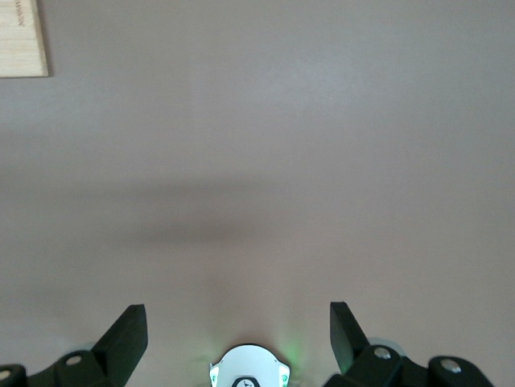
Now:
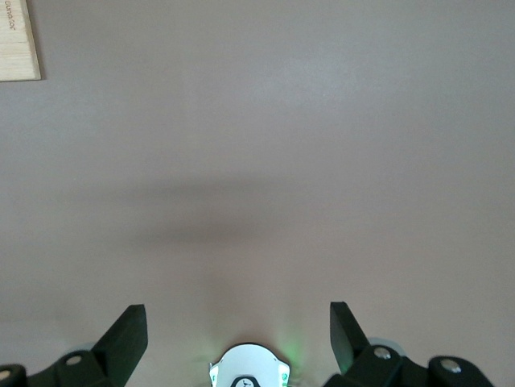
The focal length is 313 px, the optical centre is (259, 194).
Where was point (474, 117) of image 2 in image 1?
[477, 123]
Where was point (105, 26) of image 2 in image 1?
[114, 25]
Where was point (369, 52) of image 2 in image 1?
[375, 57]
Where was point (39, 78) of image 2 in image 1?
[46, 75]
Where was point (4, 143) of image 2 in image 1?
[9, 139]
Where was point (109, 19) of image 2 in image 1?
[119, 18]
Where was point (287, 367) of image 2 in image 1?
[287, 368]
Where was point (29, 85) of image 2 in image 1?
[36, 81]
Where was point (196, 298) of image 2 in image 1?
[198, 298]
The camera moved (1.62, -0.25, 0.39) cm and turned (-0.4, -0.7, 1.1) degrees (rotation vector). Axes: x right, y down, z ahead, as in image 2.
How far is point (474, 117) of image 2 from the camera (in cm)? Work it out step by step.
Match in image 1: (477, 123)
Lens distortion: small
Without the rotation = (477, 123) rotated by (0.4, 0.7, -1.1) degrees = (482, 116)
Shift in x = 482 - 474 = 8 px, too small to triangulate
Depth ≈ 59.6 cm
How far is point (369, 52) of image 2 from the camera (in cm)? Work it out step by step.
Match in image 1: (375, 57)
Lens distortion: small
Without the rotation = (375, 57) rotated by (0.4, 0.7, -1.1) degrees = (377, 51)
Shift in x = 377 - 369 = 8 px, too small to triangulate
Depth ≈ 57.5 cm
